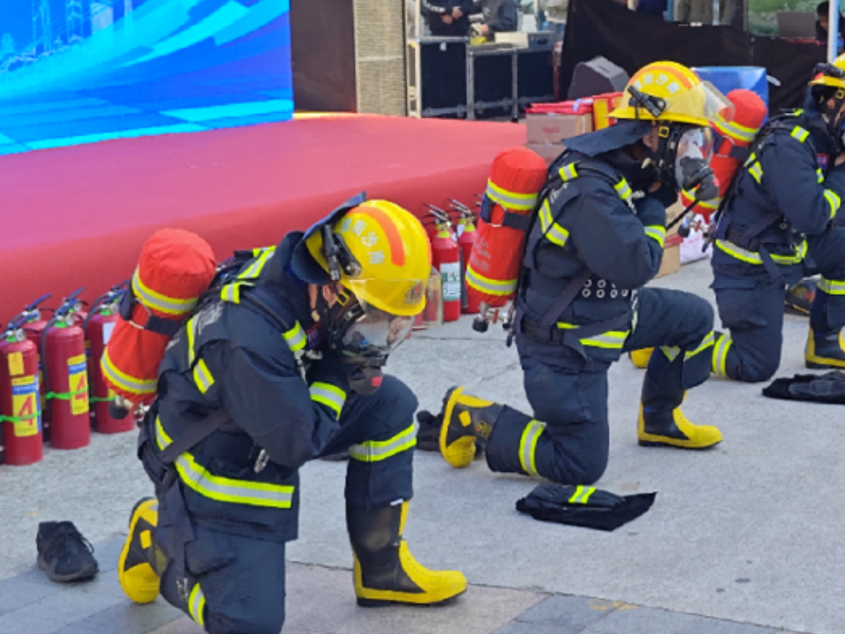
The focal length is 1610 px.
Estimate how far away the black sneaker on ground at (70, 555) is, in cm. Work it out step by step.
Endpoints: (36, 560), (96, 560)
Actual size ≈ 20.0 cm
Apparent size = 96 − 36 = 60 px
Distance = focal length × actual size / apparent size = 1610 × 20.0 / 60 = 536.7 cm
